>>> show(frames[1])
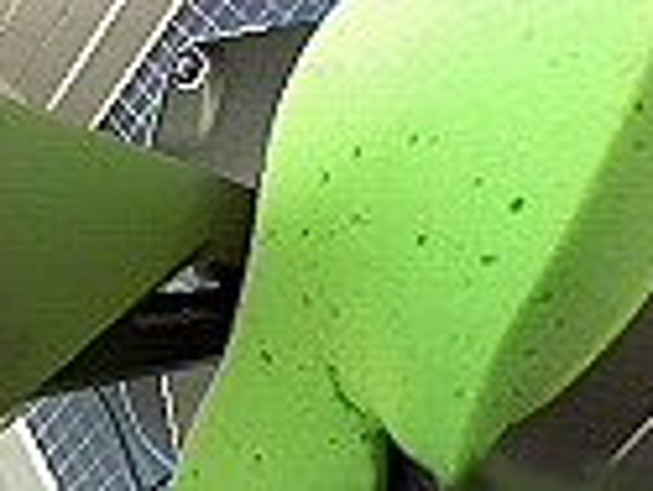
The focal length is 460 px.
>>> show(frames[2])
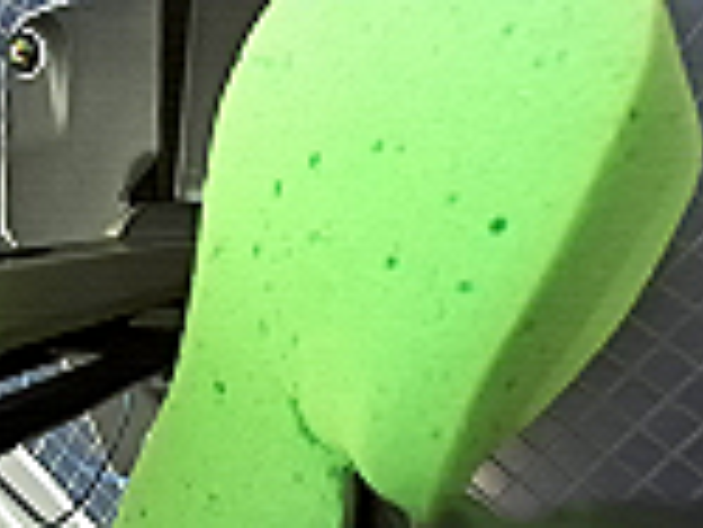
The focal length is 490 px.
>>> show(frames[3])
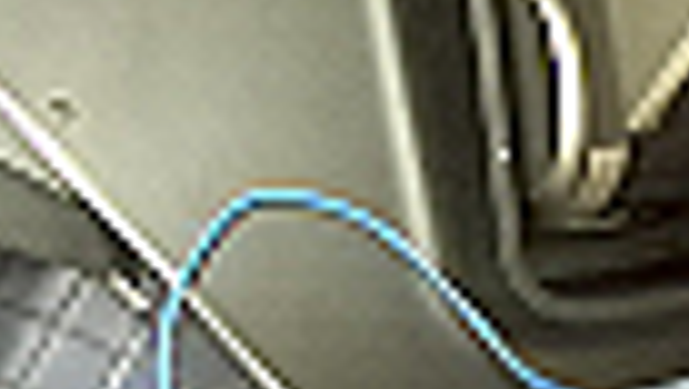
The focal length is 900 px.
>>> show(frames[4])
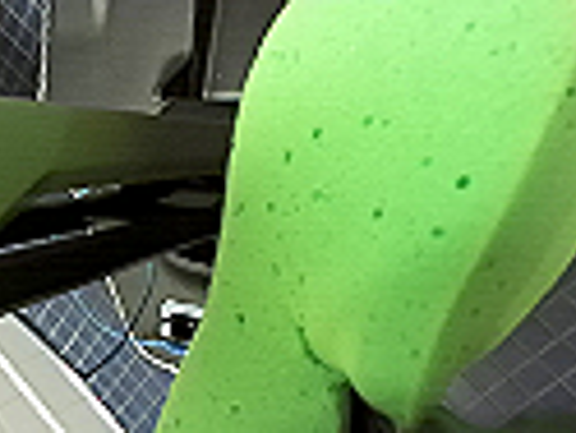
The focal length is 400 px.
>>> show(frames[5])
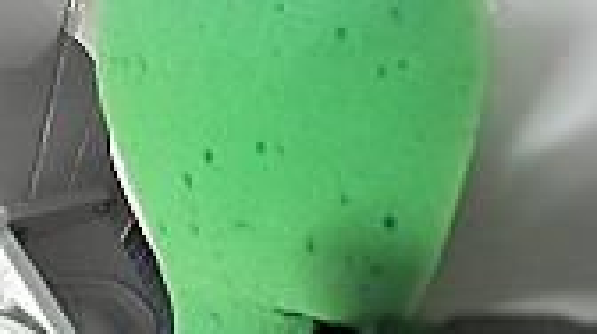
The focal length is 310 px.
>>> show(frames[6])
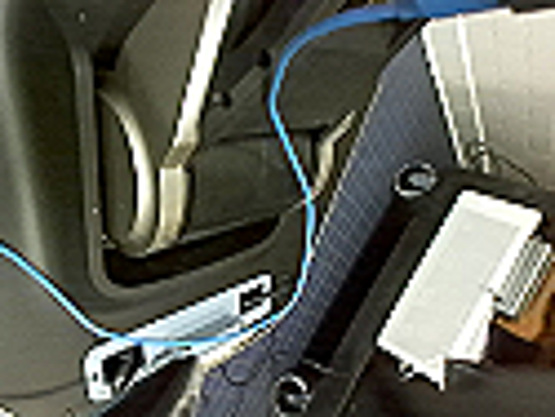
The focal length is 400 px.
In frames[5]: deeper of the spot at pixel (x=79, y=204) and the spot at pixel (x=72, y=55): spot at pixel (x=79, y=204)
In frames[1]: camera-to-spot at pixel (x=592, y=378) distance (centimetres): 35.3
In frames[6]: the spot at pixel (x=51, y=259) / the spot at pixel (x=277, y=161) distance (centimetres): 18.1
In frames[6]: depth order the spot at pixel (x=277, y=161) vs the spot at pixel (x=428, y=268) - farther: spot at pixel (x=428, y=268)
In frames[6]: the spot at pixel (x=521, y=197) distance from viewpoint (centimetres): 119.6
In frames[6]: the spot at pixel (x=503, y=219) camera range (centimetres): 118.4
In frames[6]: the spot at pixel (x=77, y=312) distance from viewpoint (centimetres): 28.3
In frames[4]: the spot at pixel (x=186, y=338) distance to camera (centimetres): 47.0
